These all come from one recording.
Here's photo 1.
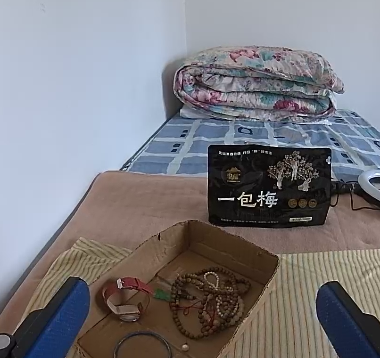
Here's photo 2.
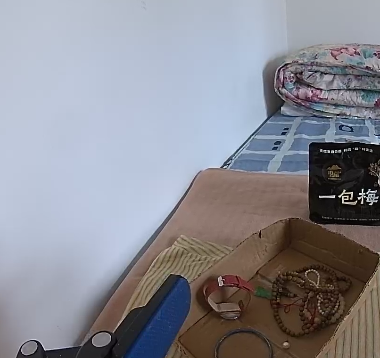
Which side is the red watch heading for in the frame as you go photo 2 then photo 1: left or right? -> left
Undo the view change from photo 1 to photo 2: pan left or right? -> right
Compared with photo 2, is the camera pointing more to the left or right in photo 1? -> right
